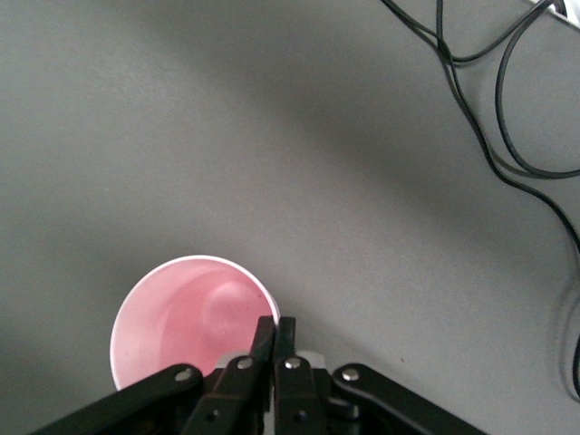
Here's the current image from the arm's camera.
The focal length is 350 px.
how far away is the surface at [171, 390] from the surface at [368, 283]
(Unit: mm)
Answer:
184mm
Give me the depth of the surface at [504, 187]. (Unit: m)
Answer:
0.269m
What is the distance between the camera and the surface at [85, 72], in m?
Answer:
0.293m
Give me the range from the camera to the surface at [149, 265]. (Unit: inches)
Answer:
10.7in
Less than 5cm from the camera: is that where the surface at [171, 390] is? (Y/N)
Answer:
N
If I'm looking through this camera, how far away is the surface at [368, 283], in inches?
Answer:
10.4in
